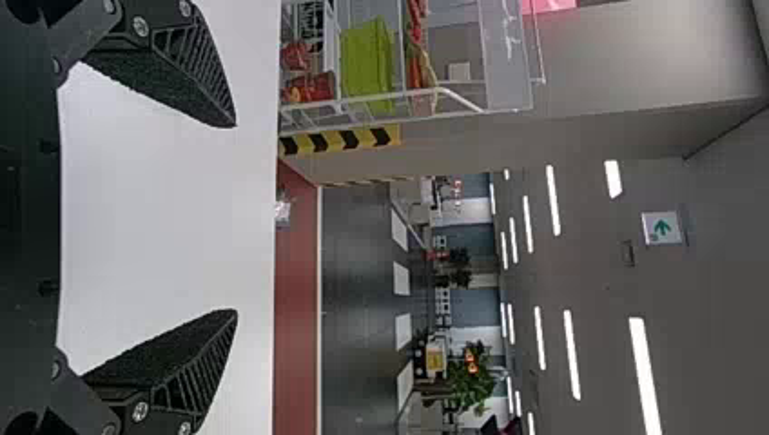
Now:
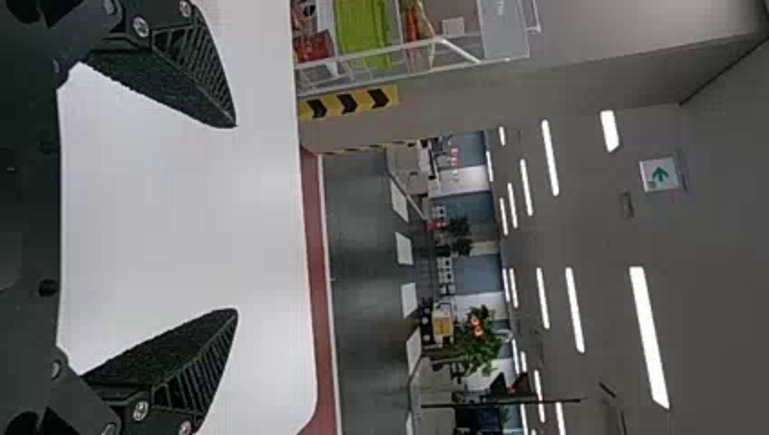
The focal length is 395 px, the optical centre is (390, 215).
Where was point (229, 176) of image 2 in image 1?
[181, 272]
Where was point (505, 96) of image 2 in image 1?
[507, 142]
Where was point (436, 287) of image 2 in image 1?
[432, 317]
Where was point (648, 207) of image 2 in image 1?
[649, 259]
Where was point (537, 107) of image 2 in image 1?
[541, 153]
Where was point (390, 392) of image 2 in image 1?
[377, 429]
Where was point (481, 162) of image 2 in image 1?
[484, 194]
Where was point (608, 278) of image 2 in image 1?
[607, 325]
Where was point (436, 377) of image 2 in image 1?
[426, 414]
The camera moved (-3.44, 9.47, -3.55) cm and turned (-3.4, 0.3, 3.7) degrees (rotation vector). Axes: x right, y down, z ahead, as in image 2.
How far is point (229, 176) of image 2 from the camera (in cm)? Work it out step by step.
Same point in image 1: (181, 272)
Lens distortion: small
Without the rotation = (181, 272) rotated by (3.4, -0.3, -3.7) degrees = (183, 262)
Disparity in y = 262 − 176 = 86 px
Pixels from centre = 262 − 215 = 47 px
Depth = (focal length × move down − pixels from centre × move ahead) / disparity = (395 × 9.47 − 47 × (-3.55)) / 86 = (3740.65 − (-166.85)) / 86 = 3907.5 / 86 = 45.4 cm
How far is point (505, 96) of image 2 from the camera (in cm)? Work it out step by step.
Same point in image 1: (507, 142)
Lens distortion: small
Without the rotation = (507, 142) rotated by (3.4, -0.3, -3.7) degrees = (501, 110)
Disparity in y = 110 − 96 = 14 px
Pixels from centre = 110 − 215 = -105 px
Depth = (focal length × move down − pixels from centre × move ahead) / disparity = (395 × 9.47 − (-105) × (-3.55)) / 14 = (3740.65 − 372.75) / 14 = 3367.9 / 14 = 240.6 cm
